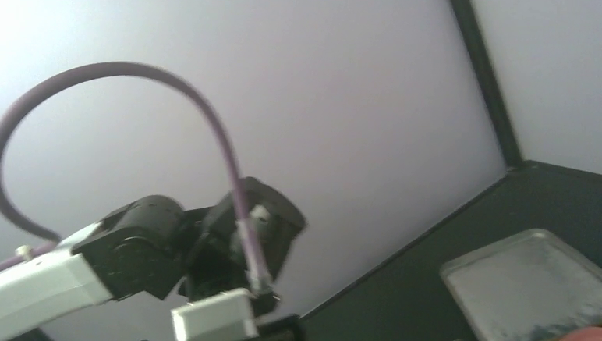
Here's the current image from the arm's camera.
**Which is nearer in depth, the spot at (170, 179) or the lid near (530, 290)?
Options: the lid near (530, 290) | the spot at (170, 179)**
the lid near (530, 290)

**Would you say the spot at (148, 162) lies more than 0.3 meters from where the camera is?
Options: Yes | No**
Yes

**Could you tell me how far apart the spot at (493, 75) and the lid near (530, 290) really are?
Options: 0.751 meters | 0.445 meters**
0.445 meters

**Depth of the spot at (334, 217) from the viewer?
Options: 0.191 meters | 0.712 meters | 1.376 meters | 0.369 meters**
0.712 meters

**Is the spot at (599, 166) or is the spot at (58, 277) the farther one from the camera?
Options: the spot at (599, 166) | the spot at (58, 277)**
the spot at (599, 166)

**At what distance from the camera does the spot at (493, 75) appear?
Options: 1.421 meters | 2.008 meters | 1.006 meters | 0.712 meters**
0.712 meters

